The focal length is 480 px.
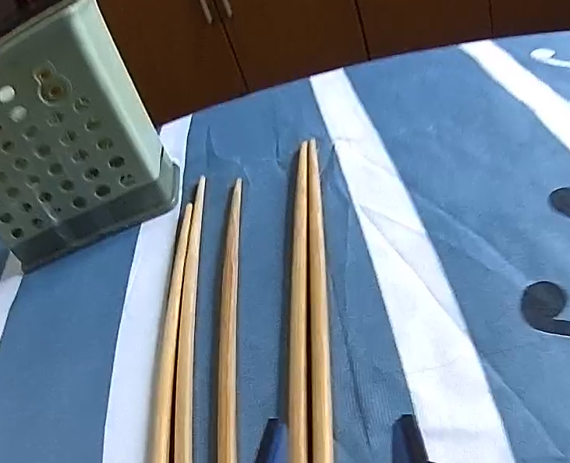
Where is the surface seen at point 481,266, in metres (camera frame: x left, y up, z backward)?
(-0.086, -0.014, -0.201)

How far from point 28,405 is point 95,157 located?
149 millimetres

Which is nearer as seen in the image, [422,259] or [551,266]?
[551,266]

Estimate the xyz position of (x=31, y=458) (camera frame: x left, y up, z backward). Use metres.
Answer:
(0.130, -0.105, -0.196)

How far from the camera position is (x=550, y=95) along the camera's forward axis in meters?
0.294

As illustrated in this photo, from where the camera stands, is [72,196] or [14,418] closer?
[14,418]

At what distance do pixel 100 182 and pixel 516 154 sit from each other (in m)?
0.251

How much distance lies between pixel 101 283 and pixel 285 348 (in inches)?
5.46

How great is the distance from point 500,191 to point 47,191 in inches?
10.64

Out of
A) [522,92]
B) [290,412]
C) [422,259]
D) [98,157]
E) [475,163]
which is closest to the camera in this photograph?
[290,412]

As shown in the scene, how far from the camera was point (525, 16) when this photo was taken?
134.9cm

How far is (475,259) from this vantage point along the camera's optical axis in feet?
0.671

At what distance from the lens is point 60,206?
29.5 cm

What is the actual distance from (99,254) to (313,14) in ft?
4.091

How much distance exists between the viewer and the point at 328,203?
264 mm

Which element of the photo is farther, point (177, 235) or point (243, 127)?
point (243, 127)

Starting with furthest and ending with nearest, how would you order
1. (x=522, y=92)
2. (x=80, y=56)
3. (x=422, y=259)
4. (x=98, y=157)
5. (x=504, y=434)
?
1. (x=522, y=92)
2. (x=98, y=157)
3. (x=80, y=56)
4. (x=422, y=259)
5. (x=504, y=434)

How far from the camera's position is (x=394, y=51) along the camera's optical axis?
1438 mm

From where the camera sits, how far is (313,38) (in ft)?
4.568

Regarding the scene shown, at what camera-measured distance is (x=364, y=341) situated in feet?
0.623

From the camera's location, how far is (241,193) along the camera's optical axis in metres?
0.296

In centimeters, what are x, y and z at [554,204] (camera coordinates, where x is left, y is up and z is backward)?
(-13.4, 1.8, -21.6)

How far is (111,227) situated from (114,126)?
0.244ft
